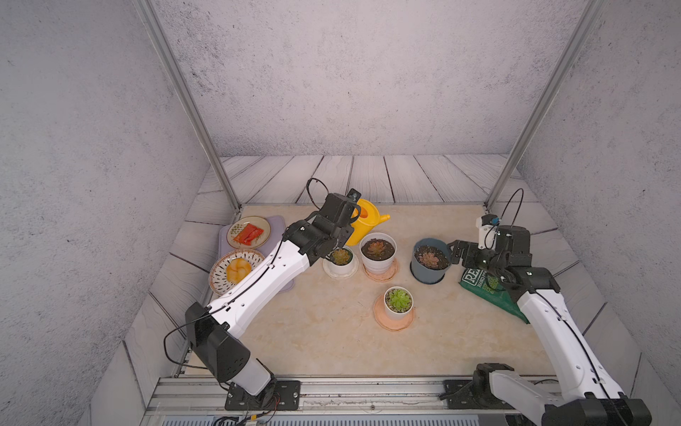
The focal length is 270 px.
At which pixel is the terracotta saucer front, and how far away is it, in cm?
(386, 323), 87.8 cm
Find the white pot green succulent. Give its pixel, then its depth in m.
(398, 300), 0.815 m
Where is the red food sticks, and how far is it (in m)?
(248, 233), 1.098 m
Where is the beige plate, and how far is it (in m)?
(237, 226), 1.127 m
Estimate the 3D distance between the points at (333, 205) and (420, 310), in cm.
56.2
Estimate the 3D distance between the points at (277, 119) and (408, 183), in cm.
59.6
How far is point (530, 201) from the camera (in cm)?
100.6
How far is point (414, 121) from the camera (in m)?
0.971
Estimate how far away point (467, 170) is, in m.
1.130
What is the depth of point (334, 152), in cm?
106.7
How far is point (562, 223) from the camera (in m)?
0.857
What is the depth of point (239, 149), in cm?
105.8
